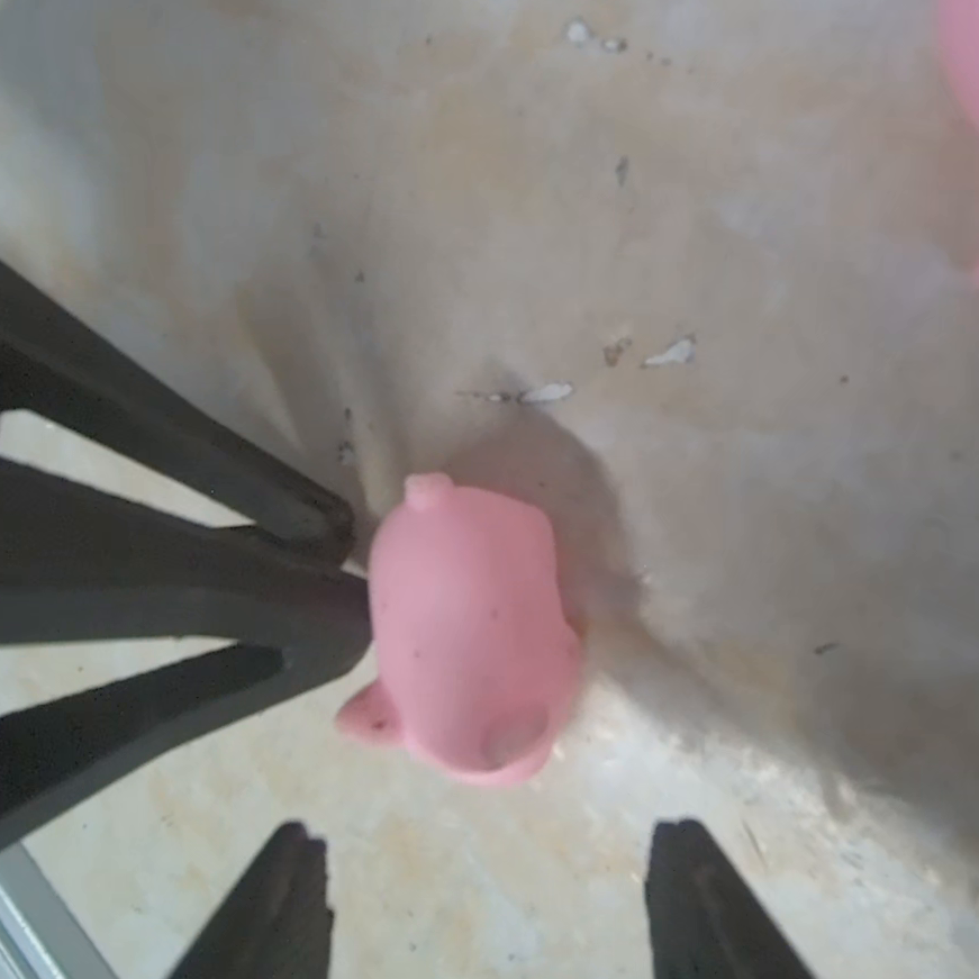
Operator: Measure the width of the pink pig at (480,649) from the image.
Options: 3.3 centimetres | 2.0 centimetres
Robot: 3.3 centimetres
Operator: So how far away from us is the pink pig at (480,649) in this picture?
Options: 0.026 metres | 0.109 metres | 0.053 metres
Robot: 0.109 metres
